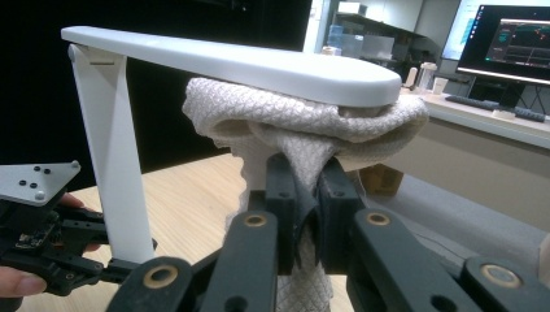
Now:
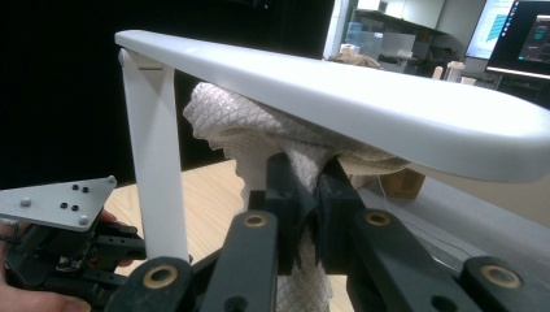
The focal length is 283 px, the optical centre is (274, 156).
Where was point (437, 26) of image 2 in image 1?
[415, 29]
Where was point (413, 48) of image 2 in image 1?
[392, 51]
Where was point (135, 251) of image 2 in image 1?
[101, 235]
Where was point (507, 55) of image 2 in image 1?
[476, 56]
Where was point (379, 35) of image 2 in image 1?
[360, 38]
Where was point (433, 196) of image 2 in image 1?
[412, 193]
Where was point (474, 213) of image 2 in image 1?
[450, 208]
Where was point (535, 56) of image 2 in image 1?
[499, 57]
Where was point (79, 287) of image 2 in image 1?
[38, 268]
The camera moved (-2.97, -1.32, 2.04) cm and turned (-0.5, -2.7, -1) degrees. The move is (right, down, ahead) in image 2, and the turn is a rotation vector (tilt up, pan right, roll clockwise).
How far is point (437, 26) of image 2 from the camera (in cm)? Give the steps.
Same point in image 1: (415, 29)
Lens distortion: small
Corrected for the turn = (415, 29) rotated by (0.5, 2.7, 1) degrees = (435, 25)
Disparity in x = 435 - 437 = -2 px, too small to triangulate
Depth: about 402.9 cm
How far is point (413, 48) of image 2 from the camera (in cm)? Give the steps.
Same point in image 1: (392, 51)
Lens distortion: small
Corrected for the turn = (392, 51) rotated by (0.5, 2.7, 1) degrees = (410, 48)
Disparity in x = 410 - 413 = -3 px, too small to triangulate
Depth: about 430.7 cm
